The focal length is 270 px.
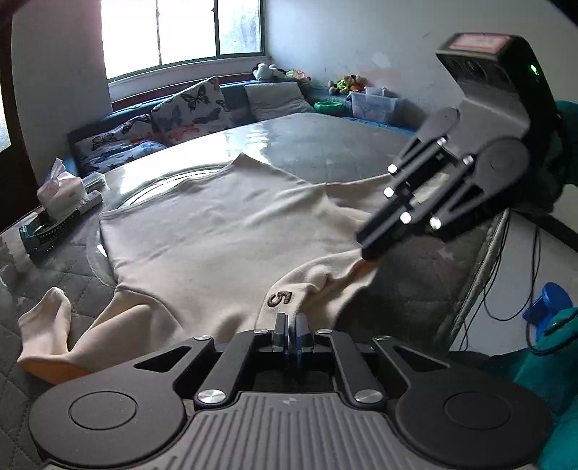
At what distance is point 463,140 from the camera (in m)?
0.158

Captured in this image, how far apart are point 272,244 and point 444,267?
0.182 m

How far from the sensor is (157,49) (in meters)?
1.969

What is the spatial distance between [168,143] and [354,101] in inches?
63.66

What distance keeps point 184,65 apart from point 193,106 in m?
1.041

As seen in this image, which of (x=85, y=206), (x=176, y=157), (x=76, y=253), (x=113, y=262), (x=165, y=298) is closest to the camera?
(x=165, y=298)

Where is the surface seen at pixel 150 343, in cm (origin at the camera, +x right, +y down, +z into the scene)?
(-10.8, 6.9, 18.0)

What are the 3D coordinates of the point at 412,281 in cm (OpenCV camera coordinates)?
(11.6, 2.5, 23.4)

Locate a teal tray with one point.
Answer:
(40, 231)

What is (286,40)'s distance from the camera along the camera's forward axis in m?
2.481

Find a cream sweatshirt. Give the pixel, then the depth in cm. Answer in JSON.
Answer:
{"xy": [224, 231], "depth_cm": 30.2}

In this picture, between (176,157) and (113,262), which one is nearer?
(113,262)

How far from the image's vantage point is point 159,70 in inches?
80.26

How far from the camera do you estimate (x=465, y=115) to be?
0.162 meters

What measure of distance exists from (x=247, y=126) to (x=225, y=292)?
0.642 metres

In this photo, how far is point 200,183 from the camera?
40.9cm

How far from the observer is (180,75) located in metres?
2.215

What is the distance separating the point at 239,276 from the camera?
238 millimetres

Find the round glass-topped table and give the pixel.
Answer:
(325, 141)

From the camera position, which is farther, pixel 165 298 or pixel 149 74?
pixel 149 74

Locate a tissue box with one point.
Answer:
(60, 195)
